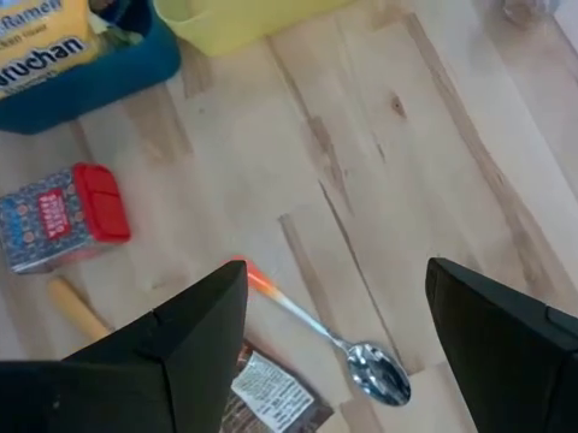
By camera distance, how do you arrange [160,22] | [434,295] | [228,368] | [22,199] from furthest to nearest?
[22,199] > [160,22] > [434,295] > [228,368]

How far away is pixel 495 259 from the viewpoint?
0.293m

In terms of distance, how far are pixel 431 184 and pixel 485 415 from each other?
9.56 inches

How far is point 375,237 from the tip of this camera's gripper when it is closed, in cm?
20.8

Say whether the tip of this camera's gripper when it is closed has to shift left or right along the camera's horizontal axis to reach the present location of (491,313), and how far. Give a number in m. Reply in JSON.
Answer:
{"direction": "right", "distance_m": 0.026}

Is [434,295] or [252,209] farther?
[252,209]

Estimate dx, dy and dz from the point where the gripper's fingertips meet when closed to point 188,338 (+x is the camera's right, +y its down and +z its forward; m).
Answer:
(-0.033, 0.003, -0.042)

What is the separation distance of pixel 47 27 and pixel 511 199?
347 millimetres

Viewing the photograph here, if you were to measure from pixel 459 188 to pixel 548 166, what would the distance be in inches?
2.76

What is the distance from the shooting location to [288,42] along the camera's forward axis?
1.101 ft

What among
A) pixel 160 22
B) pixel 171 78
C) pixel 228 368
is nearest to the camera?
pixel 228 368

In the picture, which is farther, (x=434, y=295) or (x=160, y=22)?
(x=160, y=22)

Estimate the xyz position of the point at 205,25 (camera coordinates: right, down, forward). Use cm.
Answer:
(-6.2, -14.3, 29.3)

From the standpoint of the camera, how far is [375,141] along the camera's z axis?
0.316m

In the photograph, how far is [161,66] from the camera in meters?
0.330

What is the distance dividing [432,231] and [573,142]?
0.129 metres

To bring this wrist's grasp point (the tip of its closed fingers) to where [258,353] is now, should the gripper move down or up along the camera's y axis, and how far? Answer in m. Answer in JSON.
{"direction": "down", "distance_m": 0.089}

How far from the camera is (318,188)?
32.1 centimetres

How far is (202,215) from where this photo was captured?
33.5cm

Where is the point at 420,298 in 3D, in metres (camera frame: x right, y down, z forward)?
(0.103, 0.064, 0.300)

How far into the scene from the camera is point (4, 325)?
0.356 meters

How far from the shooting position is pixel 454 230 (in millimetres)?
300

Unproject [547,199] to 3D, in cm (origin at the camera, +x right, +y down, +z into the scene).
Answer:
(20.0, -1.4, 29.1)

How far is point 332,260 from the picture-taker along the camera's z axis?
31.4cm

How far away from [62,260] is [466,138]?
0.340 metres

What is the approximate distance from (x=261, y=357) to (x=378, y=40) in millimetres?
276
